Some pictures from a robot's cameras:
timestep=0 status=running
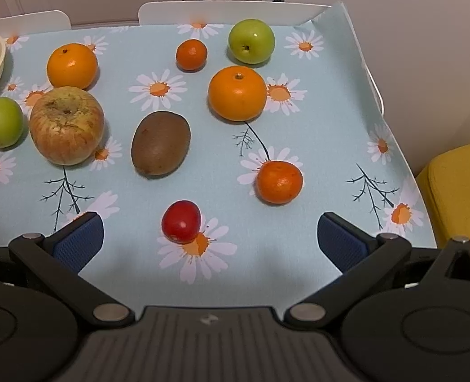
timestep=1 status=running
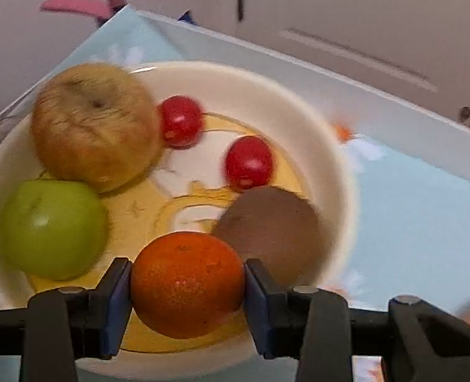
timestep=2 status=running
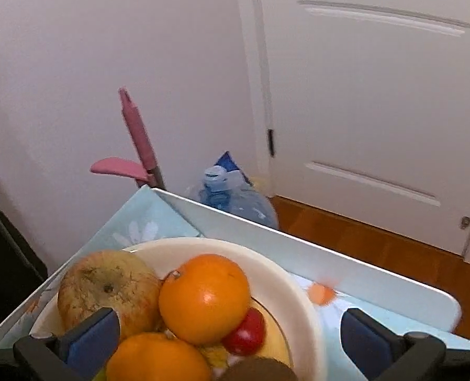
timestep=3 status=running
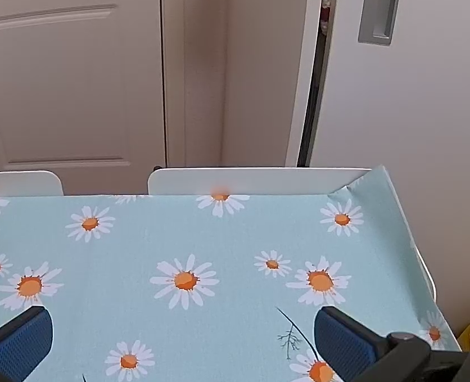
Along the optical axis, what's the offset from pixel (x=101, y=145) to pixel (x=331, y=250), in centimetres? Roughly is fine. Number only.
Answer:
-100
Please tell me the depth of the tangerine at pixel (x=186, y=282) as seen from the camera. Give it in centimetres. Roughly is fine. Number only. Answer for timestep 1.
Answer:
12
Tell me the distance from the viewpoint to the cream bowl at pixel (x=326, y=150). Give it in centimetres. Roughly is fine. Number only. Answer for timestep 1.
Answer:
25
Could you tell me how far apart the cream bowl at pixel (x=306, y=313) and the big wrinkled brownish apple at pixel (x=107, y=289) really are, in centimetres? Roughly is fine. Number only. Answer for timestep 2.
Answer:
13
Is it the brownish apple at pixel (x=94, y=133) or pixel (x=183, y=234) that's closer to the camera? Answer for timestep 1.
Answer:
pixel (x=183, y=234)
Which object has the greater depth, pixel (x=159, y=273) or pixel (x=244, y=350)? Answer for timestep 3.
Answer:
pixel (x=159, y=273)
